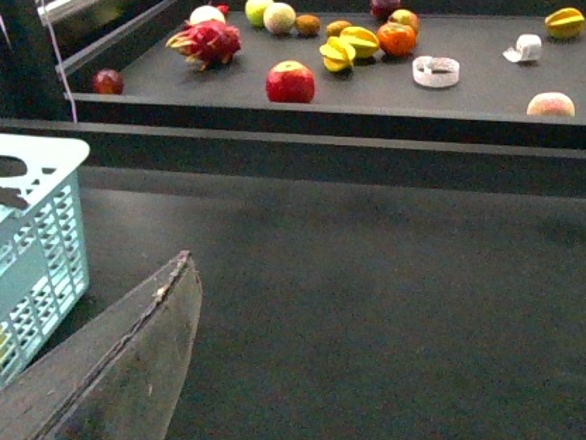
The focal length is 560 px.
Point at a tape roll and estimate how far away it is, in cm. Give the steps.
Location: (434, 72)
Edge pixels: (413, 72), (458, 72)
Apparent span = 458 - 413 = 45 px
Real span ≈ 9.3 cm
Depth = focal length × real span / apparent span = 560 × 9.3 / 45 = 115.7 cm
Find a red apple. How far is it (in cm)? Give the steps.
Location: (290, 79)
Edge pixels: (266, 81), (314, 81)
Apparent span = 314 - 266 = 48 px
Real span ≈ 8.9 cm
Depth = focal length × real span / apparent span = 560 × 8.9 / 48 = 103.8 cm
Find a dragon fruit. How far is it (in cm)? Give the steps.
Location: (209, 41)
Edge pixels: (172, 48), (240, 40)
Apparent span = √((240 - 172)² + (48 - 40)²) = 68 px
Real span ≈ 14.5 cm
Depth = focal length × real span / apparent span = 560 × 14.5 / 68 = 119.4 cm
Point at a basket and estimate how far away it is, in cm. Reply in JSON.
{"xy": [2, 267], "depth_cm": 51.0}
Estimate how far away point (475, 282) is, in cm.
67.6
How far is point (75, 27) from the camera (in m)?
1.155
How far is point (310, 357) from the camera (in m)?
0.591
